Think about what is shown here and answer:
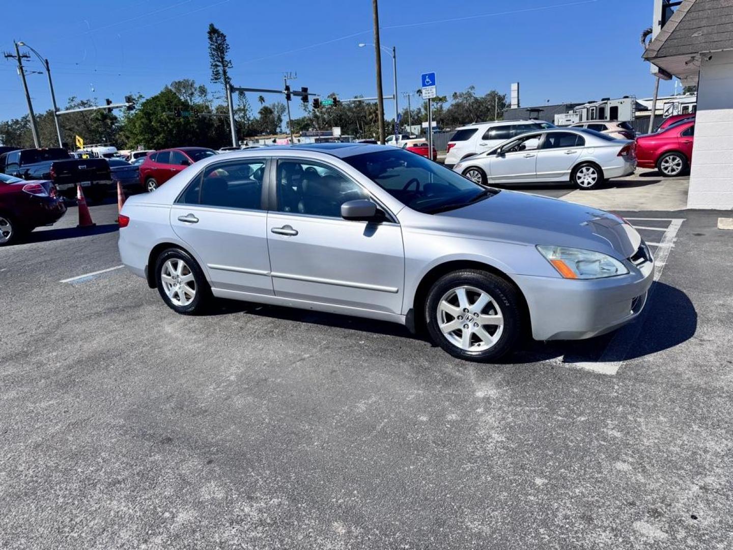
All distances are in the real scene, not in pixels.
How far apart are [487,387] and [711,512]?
1434 mm

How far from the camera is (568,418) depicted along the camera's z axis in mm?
3215

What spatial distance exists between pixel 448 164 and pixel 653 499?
1508 centimetres

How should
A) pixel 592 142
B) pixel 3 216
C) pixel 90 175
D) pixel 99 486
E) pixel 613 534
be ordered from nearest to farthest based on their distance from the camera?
pixel 613 534, pixel 99 486, pixel 3 216, pixel 592 142, pixel 90 175

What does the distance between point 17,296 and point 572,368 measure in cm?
623

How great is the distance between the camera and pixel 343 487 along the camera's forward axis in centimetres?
274

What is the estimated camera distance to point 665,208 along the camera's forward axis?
33.7ft

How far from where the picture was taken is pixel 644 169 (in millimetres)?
17781

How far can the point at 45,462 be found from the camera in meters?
3.10

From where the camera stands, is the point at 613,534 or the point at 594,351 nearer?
the point at 613,534

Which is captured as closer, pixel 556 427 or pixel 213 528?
pixel 213 528

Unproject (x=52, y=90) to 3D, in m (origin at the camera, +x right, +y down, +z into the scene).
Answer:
(-23.39, -13.69, 41.12)

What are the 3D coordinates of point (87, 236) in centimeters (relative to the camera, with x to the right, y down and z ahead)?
(-546, -76, 1083)

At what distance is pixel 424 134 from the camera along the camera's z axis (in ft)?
217

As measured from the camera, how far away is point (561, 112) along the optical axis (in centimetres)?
5575

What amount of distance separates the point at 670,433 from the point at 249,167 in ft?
12.2

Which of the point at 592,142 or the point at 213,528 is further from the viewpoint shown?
the point at 592,142

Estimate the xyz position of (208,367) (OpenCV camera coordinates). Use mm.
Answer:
(-1208, 710, 4223)

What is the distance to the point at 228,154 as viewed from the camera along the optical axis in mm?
4953

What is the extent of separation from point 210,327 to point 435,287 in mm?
2292

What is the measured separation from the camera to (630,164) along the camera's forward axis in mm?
12820

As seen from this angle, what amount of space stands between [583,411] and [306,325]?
8.30 feet

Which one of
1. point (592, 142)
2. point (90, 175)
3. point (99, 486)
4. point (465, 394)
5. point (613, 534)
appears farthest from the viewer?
point (90, 175)
